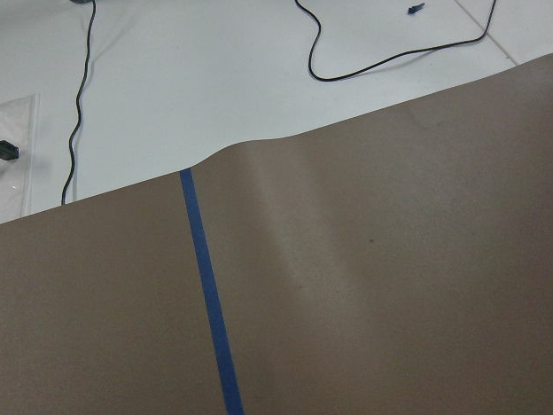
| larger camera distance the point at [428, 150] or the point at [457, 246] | The point at [428, 150] |
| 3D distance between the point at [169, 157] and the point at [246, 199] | 8.4 inches |
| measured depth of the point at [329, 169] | 13.2 inches |
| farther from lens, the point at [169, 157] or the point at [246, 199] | The point at [169, 157] |
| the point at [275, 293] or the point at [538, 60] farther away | The point at [538, 60] |
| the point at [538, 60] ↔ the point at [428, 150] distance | 5.6 inches |
